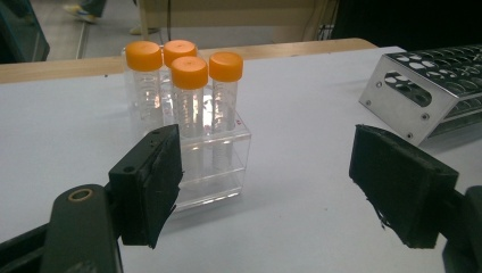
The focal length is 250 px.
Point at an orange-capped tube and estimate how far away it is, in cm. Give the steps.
Location: (180, 48)
Endpoints: (164, 57), (194, 43)
Size in the image = sqrt((194 - 164)^2 + (57 - 43)^2) = 33 px
True size ≈ 2.2 cm
Distance from the camera = focal length * true size / size in the image = 250 * 2.2 / 33 = 16.7 cm
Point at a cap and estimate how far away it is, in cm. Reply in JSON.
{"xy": [225, 60], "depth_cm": 14.6}
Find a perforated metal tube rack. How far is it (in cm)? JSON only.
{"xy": [422, 93], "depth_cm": 29.5}
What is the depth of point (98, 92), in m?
0.312
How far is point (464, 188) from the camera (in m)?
0.256
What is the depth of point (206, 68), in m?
0.141
